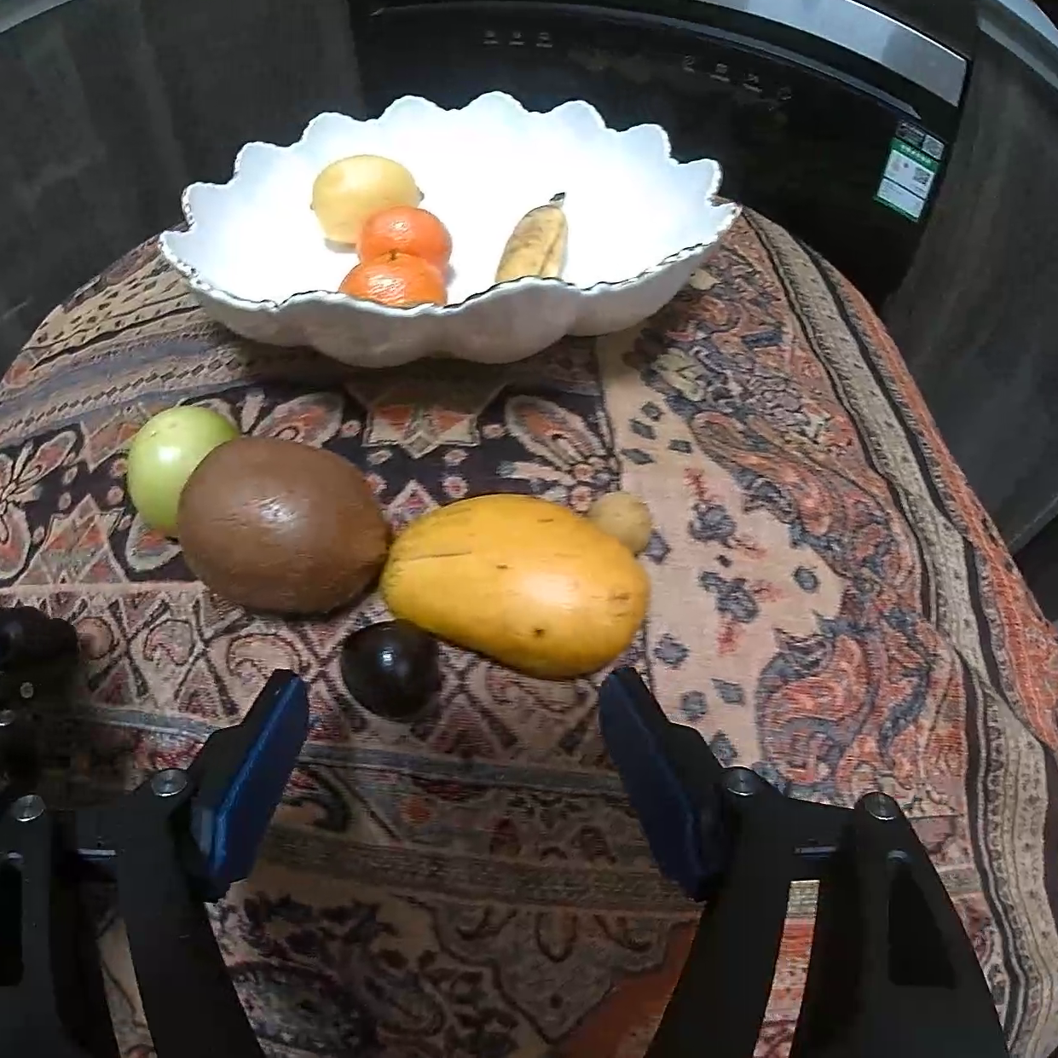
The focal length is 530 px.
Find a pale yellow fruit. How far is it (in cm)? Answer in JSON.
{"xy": [361, 193], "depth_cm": 23.5}
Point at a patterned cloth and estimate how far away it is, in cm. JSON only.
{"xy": [829, 505], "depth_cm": 16.6}
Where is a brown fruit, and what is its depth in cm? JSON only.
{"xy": [284, 526], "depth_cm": 13.2}
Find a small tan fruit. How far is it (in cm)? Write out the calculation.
Location: (622, 519)
Endpoints: (598, 498), (651, 537)
Apparent size = sqrt((651 - 598)**2 + (537 - 498)**2) = 66 px
Physical size ~ 2.1 cm
Distance = focal length * physical size / apparent size = 530 * 2.1 / 66 = 16.9 cm
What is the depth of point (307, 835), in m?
0.125
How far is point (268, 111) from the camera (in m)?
0.402
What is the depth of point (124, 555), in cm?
17.8
